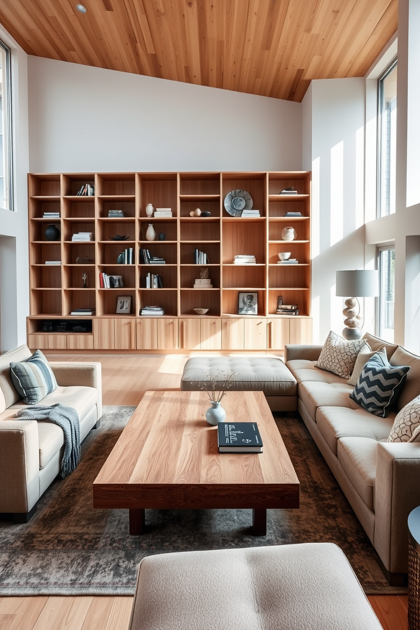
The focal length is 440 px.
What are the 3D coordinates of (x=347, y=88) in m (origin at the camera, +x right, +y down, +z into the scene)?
(1.83, -2.99, 5.77)

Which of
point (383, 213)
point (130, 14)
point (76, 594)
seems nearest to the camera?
point (76, 594)

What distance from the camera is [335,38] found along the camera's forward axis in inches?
188

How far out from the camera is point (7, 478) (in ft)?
7.16

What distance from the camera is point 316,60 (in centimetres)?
527

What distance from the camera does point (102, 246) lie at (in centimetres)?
649

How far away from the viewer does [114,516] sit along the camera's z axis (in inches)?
90.1

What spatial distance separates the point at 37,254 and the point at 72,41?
2859 millimetres

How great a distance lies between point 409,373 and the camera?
109 inches

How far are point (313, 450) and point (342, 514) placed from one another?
32.0 inches

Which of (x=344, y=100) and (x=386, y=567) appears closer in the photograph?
(x=386, y=567)

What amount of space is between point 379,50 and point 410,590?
547cm

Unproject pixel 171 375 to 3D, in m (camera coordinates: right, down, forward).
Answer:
(-0.45, 0.71, 5.23)

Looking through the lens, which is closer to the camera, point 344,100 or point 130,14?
point 130,14

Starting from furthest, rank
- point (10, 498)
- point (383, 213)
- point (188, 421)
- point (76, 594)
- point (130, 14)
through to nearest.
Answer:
point (383, 213) > point (130, 14) > point (188, 421) > point (10, 498) > point (76, 594)

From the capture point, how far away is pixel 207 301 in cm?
661

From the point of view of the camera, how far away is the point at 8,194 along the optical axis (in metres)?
5.88

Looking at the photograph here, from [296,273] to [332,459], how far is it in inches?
166

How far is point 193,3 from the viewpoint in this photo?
4402 mm

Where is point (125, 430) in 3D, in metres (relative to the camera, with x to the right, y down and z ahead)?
(-0.47, 0.65, 2.50)

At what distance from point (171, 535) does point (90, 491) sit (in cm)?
66

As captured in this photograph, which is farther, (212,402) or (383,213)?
(383,213)

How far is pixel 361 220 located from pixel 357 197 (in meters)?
0.32
